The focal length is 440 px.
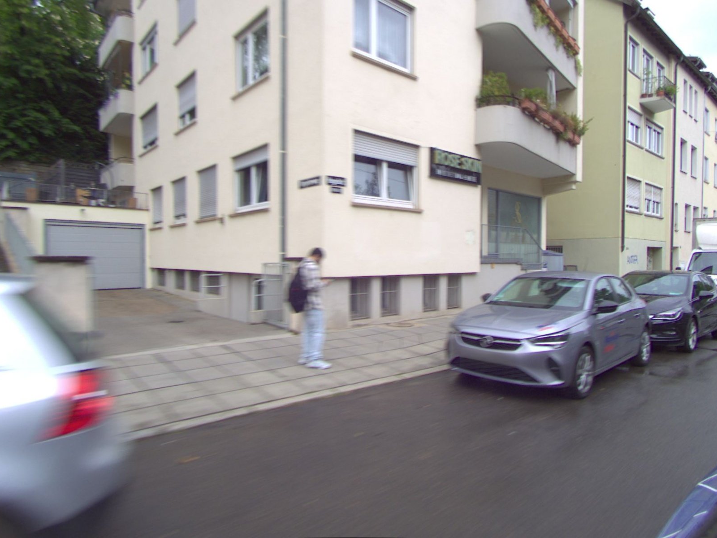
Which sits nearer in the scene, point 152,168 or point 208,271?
point 208,271

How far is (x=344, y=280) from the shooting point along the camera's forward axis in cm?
904

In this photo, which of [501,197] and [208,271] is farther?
[501,197]

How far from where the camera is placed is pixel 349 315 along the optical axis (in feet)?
29.9

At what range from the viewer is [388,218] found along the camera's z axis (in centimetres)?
967

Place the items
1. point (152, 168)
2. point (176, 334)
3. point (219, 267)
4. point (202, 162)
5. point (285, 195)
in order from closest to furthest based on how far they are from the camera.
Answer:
point (176, 334)
point (285, 195)
point (219, 267)
point (202, 162)
point (152, 168)

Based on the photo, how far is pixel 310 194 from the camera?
29.2ft

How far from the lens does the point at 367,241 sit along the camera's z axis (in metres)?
9.26

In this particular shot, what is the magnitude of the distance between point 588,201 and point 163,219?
1746 cm

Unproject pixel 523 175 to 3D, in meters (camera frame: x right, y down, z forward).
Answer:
(5.77, -3.18, 15.62)

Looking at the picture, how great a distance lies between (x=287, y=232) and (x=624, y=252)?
15.6 meters

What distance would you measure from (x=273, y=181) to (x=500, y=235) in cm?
831

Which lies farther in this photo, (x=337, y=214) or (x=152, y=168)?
(x=152, y=168)

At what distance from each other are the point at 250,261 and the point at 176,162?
611 cm

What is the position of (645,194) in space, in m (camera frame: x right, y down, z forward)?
(13.06, -3.24, 20.28)

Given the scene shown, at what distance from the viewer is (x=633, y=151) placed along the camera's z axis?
1913 cm

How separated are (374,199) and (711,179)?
29.2m

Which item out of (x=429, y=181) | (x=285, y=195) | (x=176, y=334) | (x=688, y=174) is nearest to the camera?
(x=176, y=334)

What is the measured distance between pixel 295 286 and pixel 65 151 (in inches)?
948

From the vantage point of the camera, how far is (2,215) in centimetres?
1382

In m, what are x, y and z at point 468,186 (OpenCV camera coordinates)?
(2.85, -2.04, 11.51)

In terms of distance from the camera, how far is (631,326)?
616cm

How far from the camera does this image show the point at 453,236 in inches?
441
